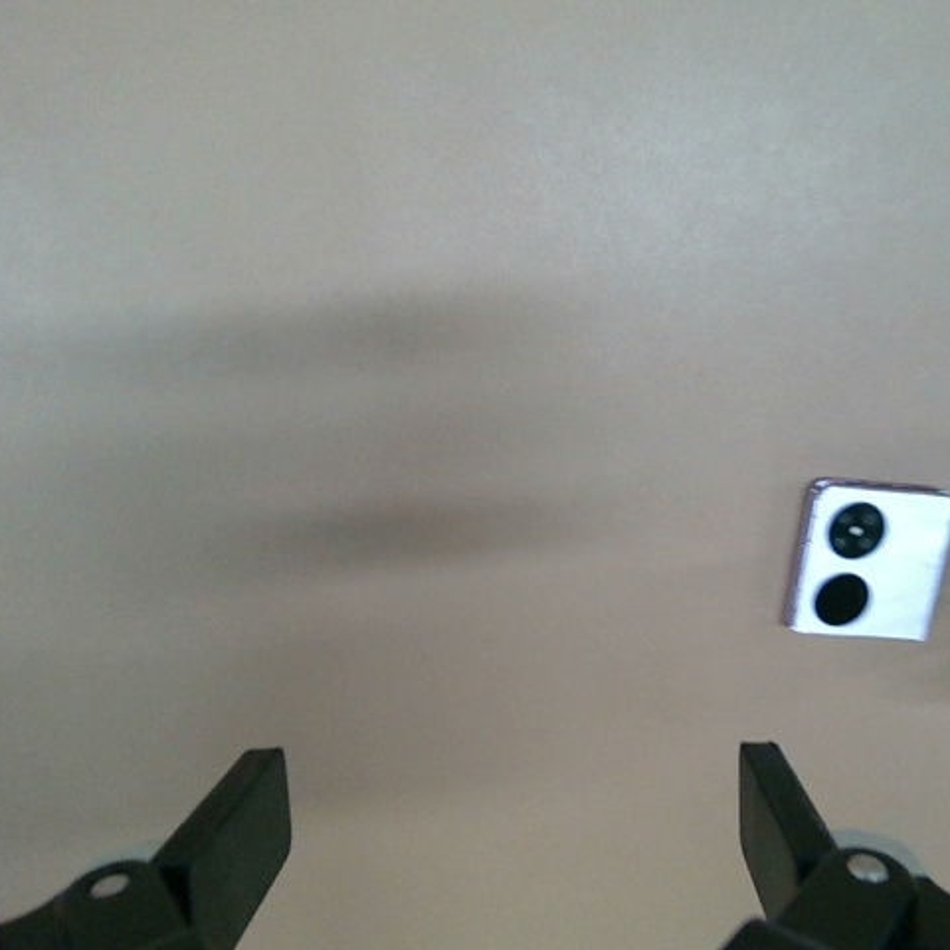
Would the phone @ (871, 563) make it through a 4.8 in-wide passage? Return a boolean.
true
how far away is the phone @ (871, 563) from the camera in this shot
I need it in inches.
15.9 in
